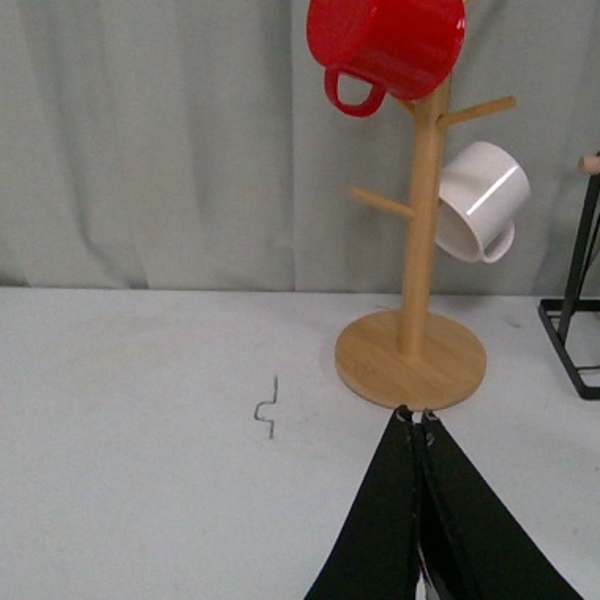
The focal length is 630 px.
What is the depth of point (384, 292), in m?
0.630
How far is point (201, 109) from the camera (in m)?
0.499
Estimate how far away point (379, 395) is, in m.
0.483
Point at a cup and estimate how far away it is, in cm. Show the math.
Location: (482, 185)
Endpoints: (458, 258), (499, 147)
Span in the image = √((499 − 458)² + (258 − 147)²) = 118 px
True span ≈ 9.2 cm
Depth = focal length × true span / span in the image = 630 × 9.2 / 118 = 49.1 cm
